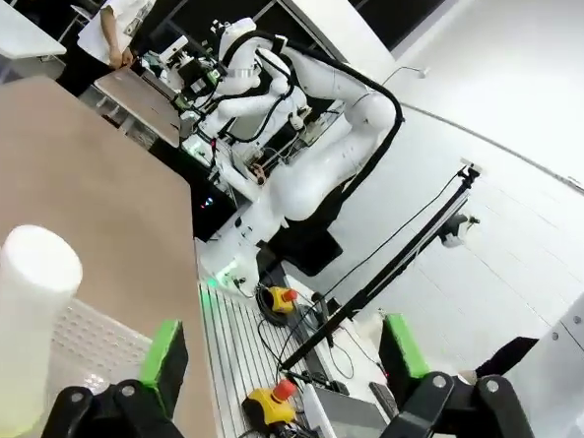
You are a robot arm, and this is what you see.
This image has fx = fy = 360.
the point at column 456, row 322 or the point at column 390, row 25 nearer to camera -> Looks like the point at column 456, row 322.
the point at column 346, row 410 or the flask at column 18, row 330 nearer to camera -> Looks like the flask at column 18, row 330.
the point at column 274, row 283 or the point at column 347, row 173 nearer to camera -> Looks like the point at column 347, row 173.
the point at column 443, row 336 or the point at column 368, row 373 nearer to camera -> Looks like the point at column 368, row 373.
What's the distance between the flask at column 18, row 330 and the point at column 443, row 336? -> I get 2.72 metres.
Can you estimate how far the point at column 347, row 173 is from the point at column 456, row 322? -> About 1.98 metres apart.
